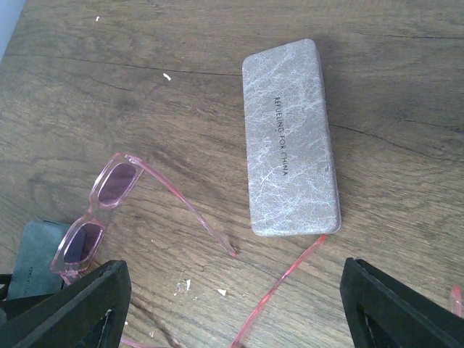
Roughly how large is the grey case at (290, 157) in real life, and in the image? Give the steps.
Physical size ≈ 15.8 cm
Endpoints: (280, 46), (297, 234)
Size in pixels = sqrt((297 - 280)^2 + (234 - 46)^2) = 189 px
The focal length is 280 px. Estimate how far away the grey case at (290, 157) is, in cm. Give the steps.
Depth = focal length * physical size / size in pixels = 280 * 15.8 / 189 = 23.4 cm
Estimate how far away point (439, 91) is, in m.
0.218
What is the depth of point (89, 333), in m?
0.078
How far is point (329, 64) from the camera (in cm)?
25.9
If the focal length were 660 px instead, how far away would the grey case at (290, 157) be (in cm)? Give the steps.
Depth = focal length * physical size / size in pixels = 660 * 15.8 / 189 = 55.2 cm
